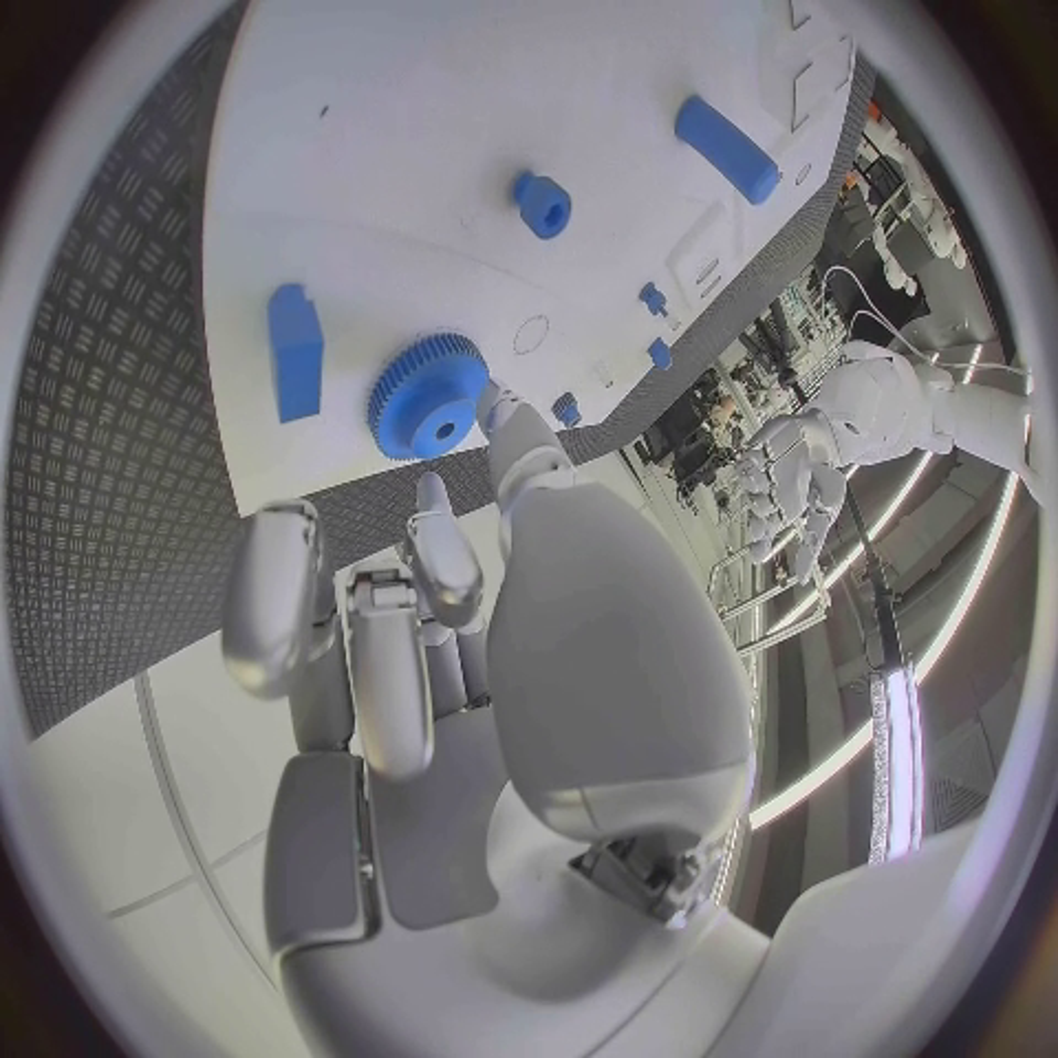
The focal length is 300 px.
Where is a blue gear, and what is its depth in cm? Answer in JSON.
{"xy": [428, 395], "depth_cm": 11.1}
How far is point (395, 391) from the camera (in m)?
0.10
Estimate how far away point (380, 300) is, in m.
0.08
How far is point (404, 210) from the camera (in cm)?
6.1
